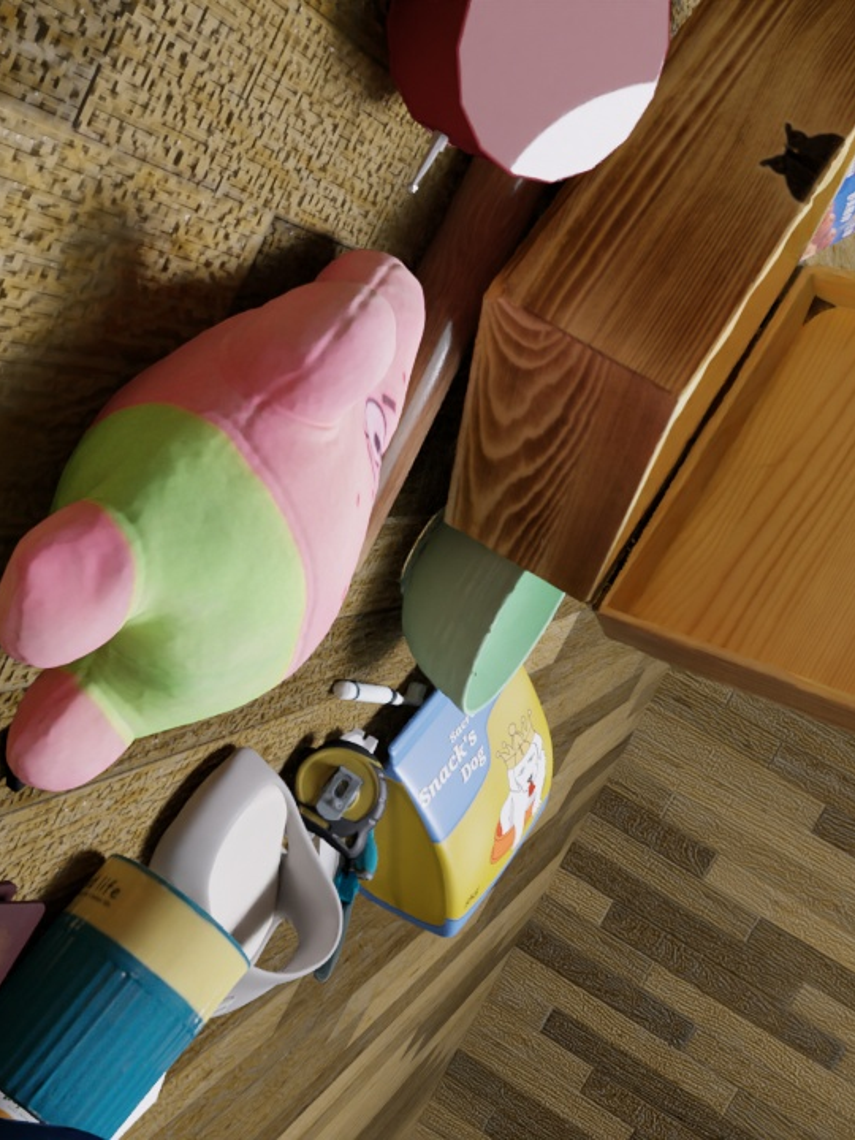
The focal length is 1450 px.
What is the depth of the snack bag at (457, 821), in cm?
107.0
